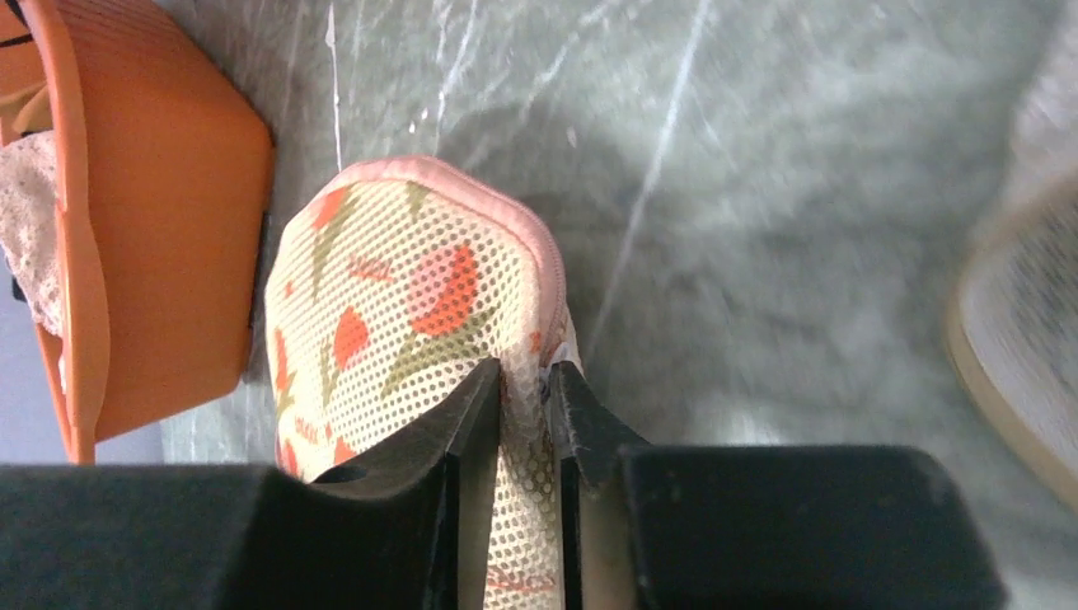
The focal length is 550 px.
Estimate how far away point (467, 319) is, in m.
0.16
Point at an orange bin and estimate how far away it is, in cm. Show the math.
Pixel: (163, 136)
Opposite edges: (57, 231), (267, 199)
Size in pixels = √((267 − 57)² + (231 − 199)²) = 212 px
Physical size ≈ 10.9 cm
Distance from the camera = focal length × physical size ÷ size in pixels = 550 × 10.9 ÷ 212 = 28.3 cm
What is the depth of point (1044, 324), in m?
0.10
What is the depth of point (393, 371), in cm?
16.8
